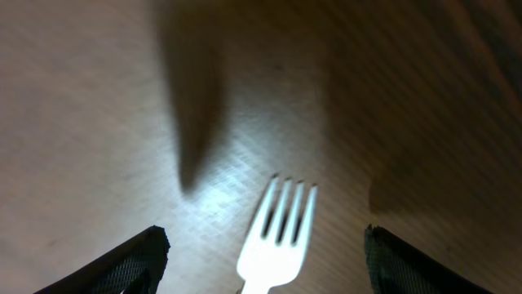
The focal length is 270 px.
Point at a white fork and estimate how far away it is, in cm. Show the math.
Position in the image: (271, 260)
Opposite edges: (250, 231), (306, 247)
Apparent size = sqrt((306 - 250)**2 + (247 - 231)**2) = 58 px
Real size ~ 2.6 cm
Distance = focal length * real size / apparent size = 270 * 2.6 / 58 = 12.1 cm
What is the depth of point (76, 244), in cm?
12.7
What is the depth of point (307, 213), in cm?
10.9
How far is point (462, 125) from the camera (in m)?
0.090
